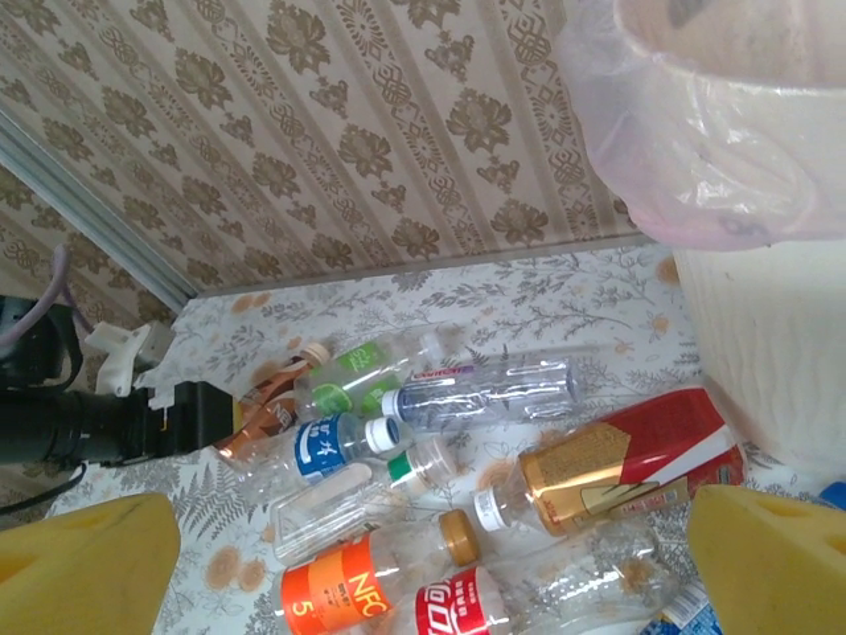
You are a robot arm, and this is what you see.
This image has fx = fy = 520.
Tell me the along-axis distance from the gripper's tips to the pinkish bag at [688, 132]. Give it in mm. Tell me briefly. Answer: 134 mm.
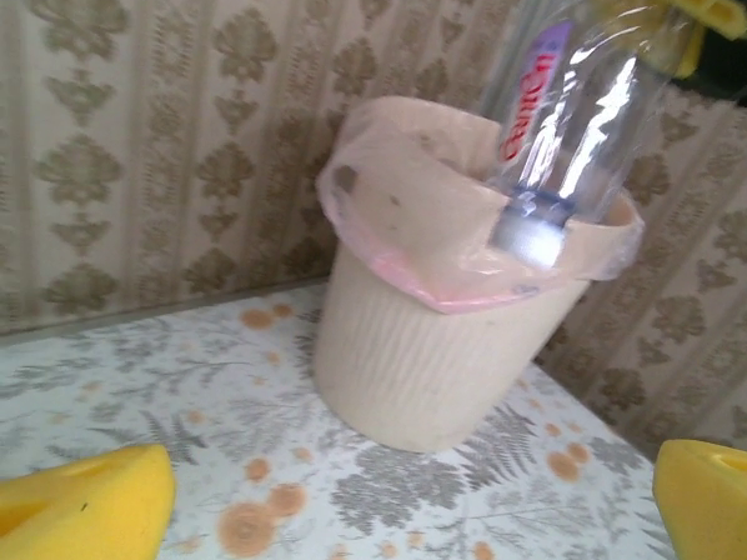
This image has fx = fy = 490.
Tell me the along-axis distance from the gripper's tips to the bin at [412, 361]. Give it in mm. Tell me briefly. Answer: 297 mm.
